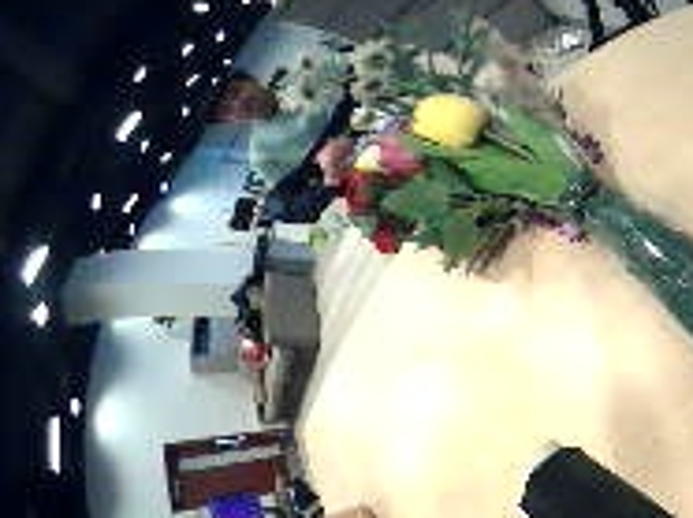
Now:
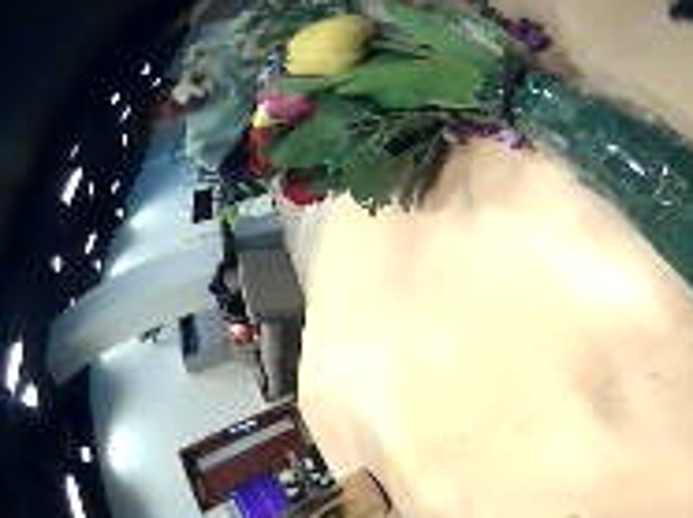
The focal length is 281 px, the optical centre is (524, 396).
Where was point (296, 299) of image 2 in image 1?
[313, 332]
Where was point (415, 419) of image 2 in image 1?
[436, 460]
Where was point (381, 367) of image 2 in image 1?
[412, 407]
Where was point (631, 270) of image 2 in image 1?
[655, 350]
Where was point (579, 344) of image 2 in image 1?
[608, 406]
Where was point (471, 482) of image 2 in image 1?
out of view
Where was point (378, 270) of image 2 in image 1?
[428, 320]
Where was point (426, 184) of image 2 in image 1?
[490, 256]
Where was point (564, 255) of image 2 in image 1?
[603, 334]
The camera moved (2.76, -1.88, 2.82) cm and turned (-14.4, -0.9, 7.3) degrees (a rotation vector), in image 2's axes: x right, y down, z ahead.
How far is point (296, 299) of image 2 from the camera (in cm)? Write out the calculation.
Same point in image 1: (313, 332)
Lens distortion: too large to triangulate
Estimated depth: about 203.8 cm
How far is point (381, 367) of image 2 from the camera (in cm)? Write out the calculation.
Same point in image 1: (412, 407)
Lens distortion: too large to triangulate
Estimated depth: about 29.8 cm
